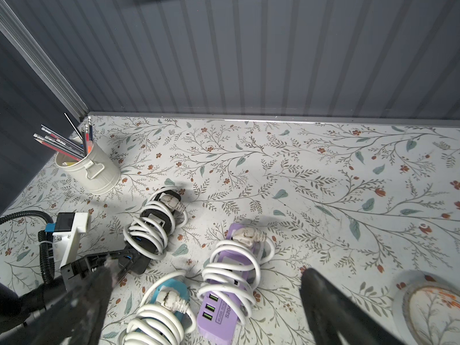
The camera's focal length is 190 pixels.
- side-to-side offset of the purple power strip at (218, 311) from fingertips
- Right: 0.013 meters
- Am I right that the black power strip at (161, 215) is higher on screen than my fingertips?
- Yes
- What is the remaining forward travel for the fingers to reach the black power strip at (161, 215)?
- Approx. 0.231 meters
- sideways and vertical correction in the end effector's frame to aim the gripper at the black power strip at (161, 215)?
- Left: 0.090 meters and down: 0.153 meters
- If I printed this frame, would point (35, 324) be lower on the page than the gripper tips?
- Yes
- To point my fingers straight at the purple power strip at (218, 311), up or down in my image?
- Down
